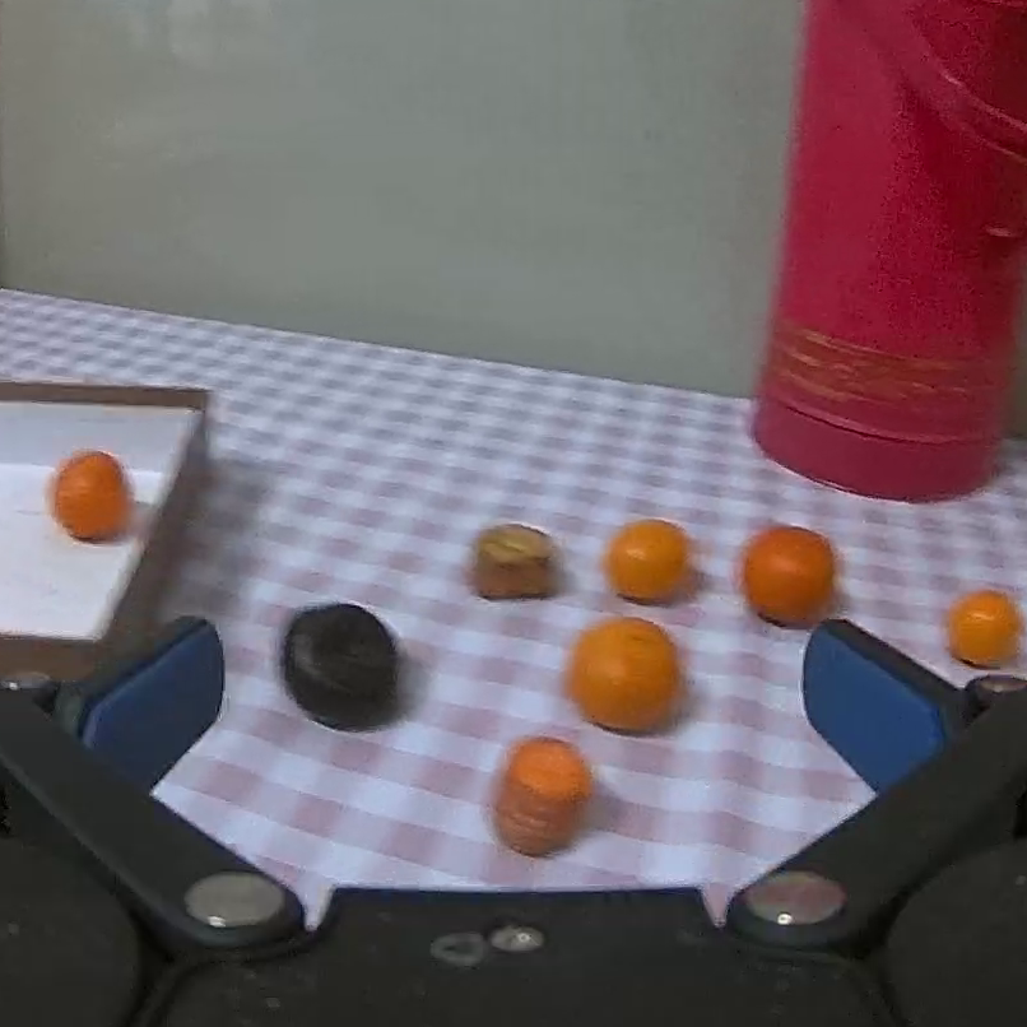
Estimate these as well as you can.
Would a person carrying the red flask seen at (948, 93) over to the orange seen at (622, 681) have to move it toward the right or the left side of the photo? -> Left
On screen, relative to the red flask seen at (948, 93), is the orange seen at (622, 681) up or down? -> Down
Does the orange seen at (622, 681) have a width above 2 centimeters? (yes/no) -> Yes
